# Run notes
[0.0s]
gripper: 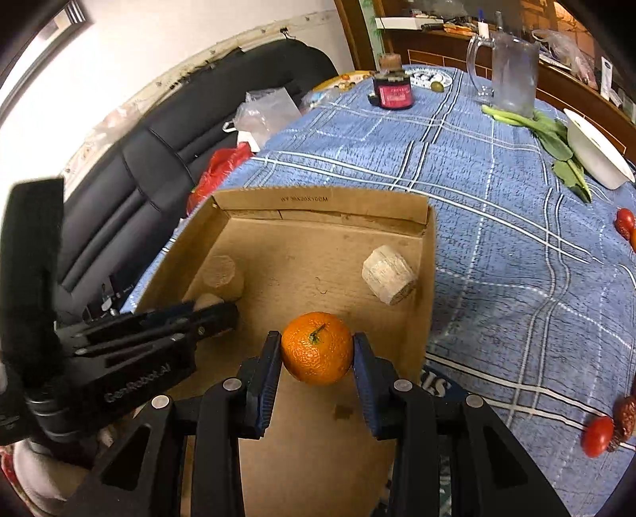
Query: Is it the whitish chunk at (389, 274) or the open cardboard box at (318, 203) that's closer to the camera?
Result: whitish chunk
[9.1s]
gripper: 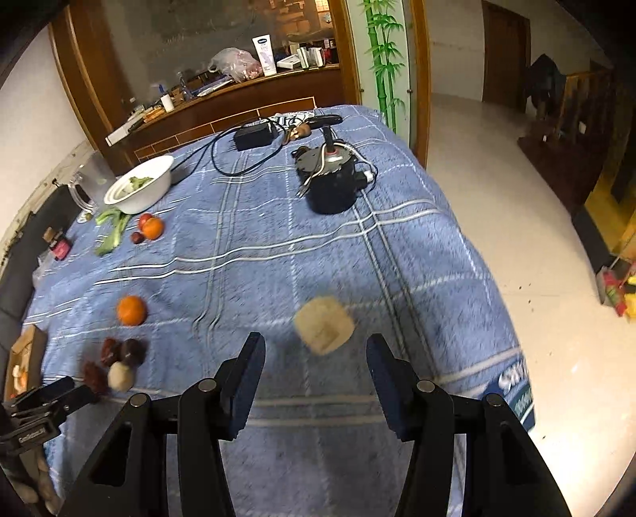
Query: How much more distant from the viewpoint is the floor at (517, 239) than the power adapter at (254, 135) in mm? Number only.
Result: 605
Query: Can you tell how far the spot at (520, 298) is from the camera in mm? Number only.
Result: 809
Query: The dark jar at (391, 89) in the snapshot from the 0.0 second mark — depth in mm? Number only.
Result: 259
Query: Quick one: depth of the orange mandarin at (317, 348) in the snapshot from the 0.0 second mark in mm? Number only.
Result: 103
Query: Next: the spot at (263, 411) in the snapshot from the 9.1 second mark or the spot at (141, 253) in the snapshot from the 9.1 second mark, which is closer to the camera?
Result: spot at (263, 411) in the snapshot from the 9.1 second mark
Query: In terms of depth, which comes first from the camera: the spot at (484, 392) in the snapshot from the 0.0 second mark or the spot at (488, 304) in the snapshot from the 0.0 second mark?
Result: spot at (484, 392) in the snapshot from the 0.0 second mark
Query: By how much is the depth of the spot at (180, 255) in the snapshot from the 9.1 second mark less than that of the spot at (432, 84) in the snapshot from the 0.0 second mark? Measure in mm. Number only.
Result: 57
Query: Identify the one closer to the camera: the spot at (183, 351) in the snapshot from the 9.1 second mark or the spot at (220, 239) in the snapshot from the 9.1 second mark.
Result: spot at (183, 351) in the snapshot from the 9.1 second mark
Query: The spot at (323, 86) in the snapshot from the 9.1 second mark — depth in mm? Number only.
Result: 629
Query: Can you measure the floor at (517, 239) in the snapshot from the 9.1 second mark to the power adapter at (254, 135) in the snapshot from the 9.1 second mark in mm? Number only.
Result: 1363
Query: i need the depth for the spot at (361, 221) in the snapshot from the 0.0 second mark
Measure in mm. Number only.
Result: 184
